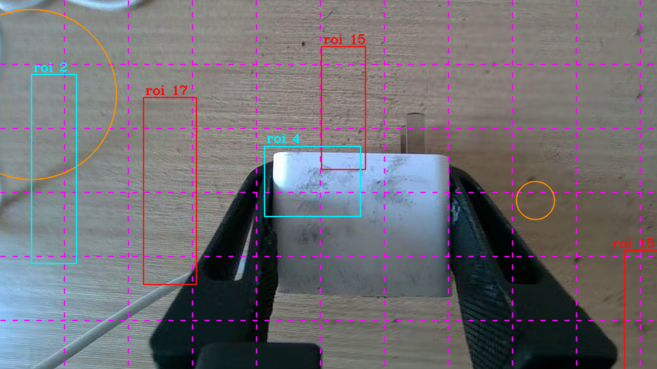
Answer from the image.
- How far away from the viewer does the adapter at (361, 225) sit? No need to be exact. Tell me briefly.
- Maybe 109 millimeters.
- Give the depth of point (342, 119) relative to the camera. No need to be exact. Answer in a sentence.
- The depth is 153 millimeters.
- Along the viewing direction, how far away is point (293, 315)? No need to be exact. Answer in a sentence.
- The depth is 138 millimeters.
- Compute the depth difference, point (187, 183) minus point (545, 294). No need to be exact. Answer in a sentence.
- It's 74 millimeters farther away.
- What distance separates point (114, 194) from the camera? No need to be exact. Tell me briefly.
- Maybe 154 millimeters.
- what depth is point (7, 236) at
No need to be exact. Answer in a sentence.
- I'd estimate 155 millimeters.
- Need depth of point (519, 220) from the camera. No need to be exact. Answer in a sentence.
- It's 142 millimeters away.
